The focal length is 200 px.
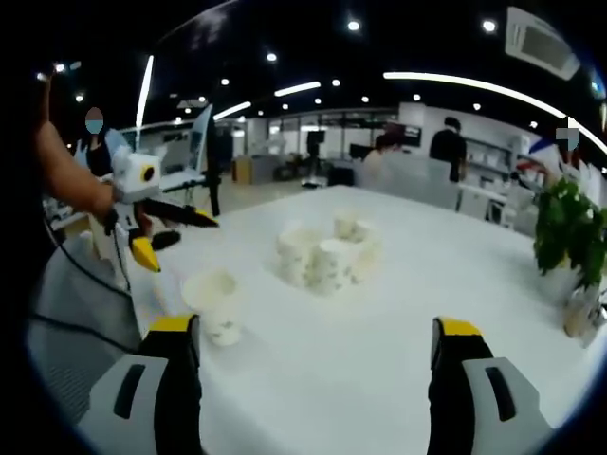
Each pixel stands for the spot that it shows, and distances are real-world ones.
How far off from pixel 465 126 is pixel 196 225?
5.301m

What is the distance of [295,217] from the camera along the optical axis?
685 millimetres

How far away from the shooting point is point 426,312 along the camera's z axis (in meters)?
0.280

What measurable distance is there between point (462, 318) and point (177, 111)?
6.913m

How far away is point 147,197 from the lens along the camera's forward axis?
0.751 ft

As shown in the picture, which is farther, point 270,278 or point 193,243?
point 193,243

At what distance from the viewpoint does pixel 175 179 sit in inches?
22.73

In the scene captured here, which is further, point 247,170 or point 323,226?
point 247,170

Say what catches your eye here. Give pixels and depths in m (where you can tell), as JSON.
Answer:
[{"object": "single cup", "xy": [213, 305], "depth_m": 0.185}, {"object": "bare table", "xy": [427, 284], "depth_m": 0.348}, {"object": "plant", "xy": [569, 232]}]

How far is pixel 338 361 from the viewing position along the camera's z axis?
210mm

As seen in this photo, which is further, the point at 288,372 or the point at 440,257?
the point at 440,257

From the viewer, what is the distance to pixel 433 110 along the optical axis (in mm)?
3569

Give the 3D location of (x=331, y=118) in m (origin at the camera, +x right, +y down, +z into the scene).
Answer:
(0.526, -3.133, 5.002)

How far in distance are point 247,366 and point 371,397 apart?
150 mm

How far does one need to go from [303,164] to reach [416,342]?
5.641 metres

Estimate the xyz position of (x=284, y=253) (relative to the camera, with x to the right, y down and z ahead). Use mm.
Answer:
(-49, 39, 341)

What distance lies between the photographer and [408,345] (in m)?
0.223

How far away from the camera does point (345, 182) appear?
4.428 metres
